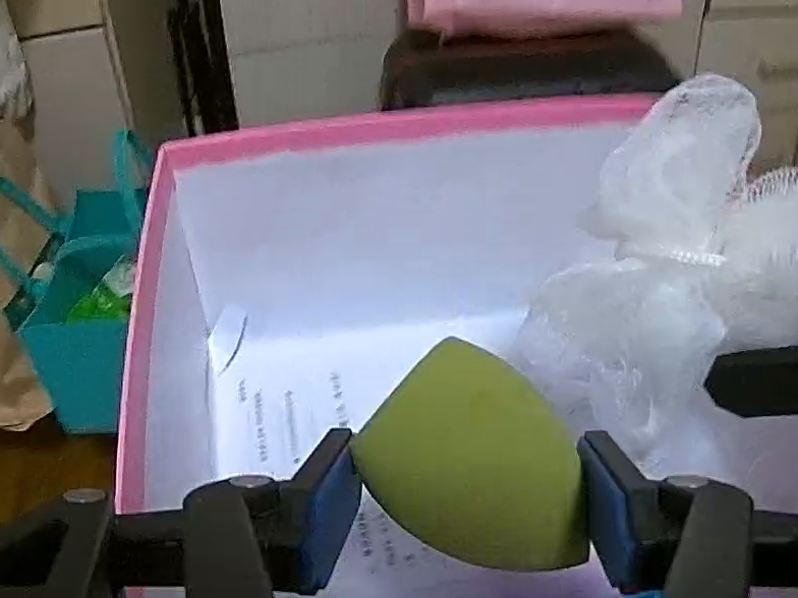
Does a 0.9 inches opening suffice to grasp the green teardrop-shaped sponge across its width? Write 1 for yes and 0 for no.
0
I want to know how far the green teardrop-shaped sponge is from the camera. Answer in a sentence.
Relative to the camera, the green teardrop-shaped sponge sits at a depth of 5.4 inches.
